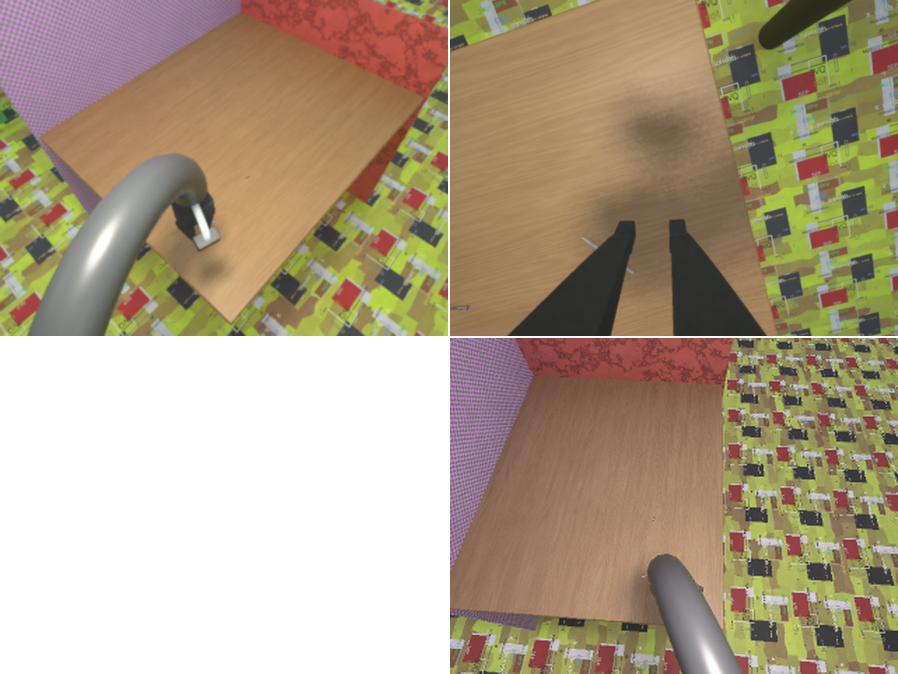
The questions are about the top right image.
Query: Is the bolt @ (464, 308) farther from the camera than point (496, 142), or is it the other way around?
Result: The bolt @ (464, 308), by depth.
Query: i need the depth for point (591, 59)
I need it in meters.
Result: Its depth is about 0.201 meters.
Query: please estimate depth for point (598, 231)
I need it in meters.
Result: About 0.237 meters from the camera.
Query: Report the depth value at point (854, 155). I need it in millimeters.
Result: 948 millimeters or so.
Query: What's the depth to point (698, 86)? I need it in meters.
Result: That's 0.206 meters.
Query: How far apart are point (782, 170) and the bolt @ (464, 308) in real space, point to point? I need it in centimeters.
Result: ~98.4 centimeters
